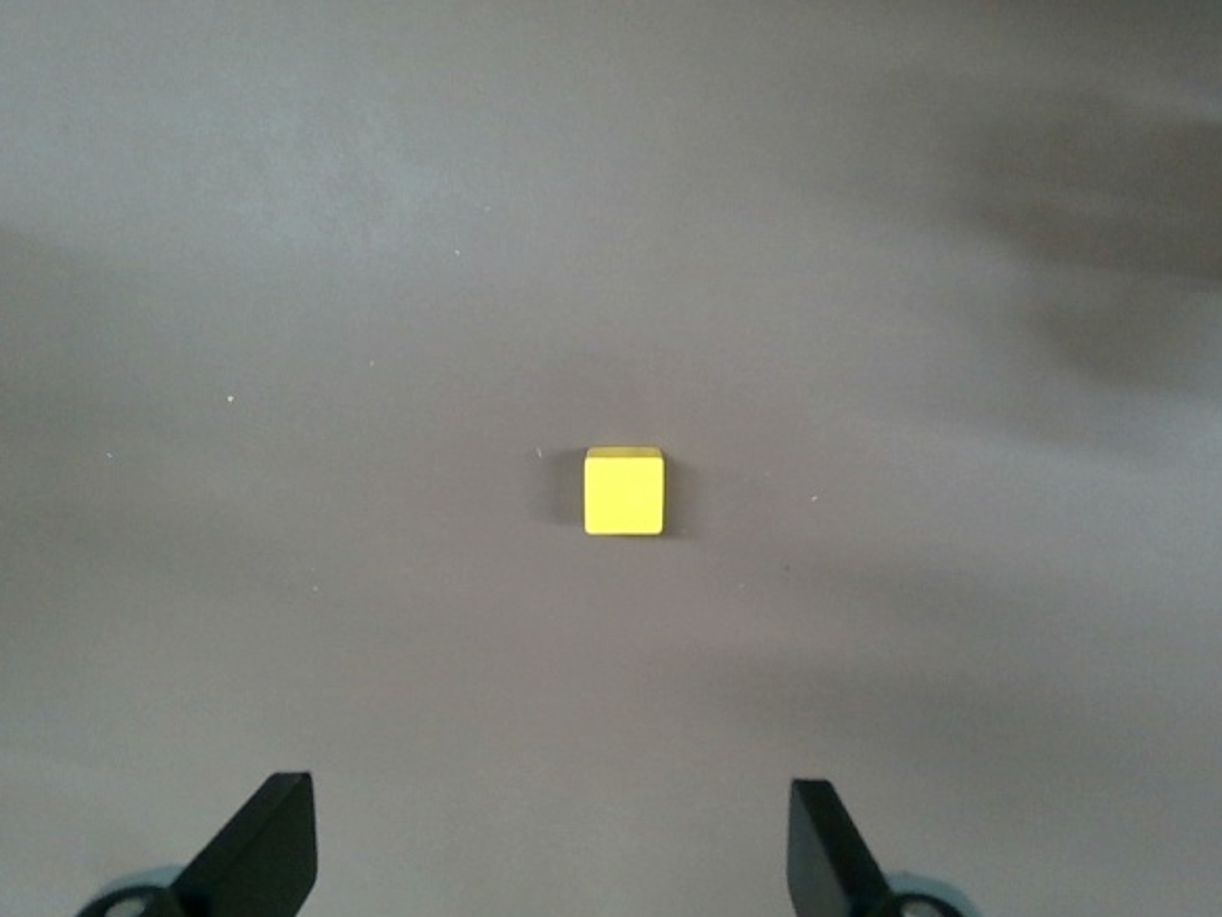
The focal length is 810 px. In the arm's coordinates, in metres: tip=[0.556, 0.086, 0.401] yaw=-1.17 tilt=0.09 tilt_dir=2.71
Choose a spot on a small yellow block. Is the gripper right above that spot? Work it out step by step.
Small yellow block: pixel (623, 475)
Spot straight below the gripper: (627, 499)
Gap right in the image ≈ -0.002 m
Gap up in the image ≈ 0.016 m
Image right, in the arm's axes = (cos(yaw), sin(yaw)) = (cos(-1.17), sin(-1.17)) = (0.390, -0.921)
Image up, in the arm's axes = (-sin(yaw), cos(yaw)) = (0.921, 0.390)
Move = gap right × image right + gap up × image up = -0.002 × (0.390, -0.921) + 0.016 × (0.921, 0.390) = (0.014, 0.008) m
New position = tip + move = (0.556, 0.086) + (0.014, 0.008) = (0.570, 0.094) m
Distance to move = √(0.014² + 0.008²) = 0.016 m
Lined up (within 0.02 m)? 0.016 < 0.02, so yes
